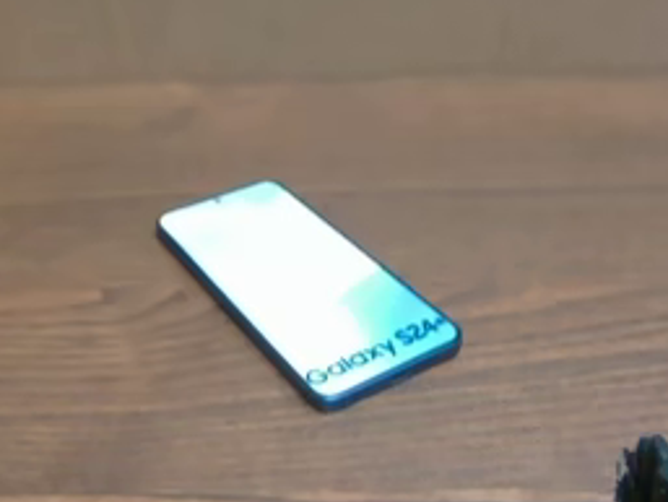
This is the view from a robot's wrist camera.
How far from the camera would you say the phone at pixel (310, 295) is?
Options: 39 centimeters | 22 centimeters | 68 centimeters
39 centimeters
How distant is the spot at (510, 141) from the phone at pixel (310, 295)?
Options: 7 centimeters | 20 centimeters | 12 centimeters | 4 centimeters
20 centimeters
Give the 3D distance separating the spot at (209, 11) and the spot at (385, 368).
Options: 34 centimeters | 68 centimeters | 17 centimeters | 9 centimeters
34 centimeters
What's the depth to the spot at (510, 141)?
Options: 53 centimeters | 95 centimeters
53 centimeters
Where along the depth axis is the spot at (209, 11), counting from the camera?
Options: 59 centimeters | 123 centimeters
59 centimeters
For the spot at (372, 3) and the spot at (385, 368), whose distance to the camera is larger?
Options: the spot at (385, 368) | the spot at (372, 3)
the spot at (372, 3)
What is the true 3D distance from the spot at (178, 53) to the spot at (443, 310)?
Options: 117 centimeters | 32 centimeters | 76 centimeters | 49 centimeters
32 centimeters
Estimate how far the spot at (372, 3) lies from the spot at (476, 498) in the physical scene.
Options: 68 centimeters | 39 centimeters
39 centimeters
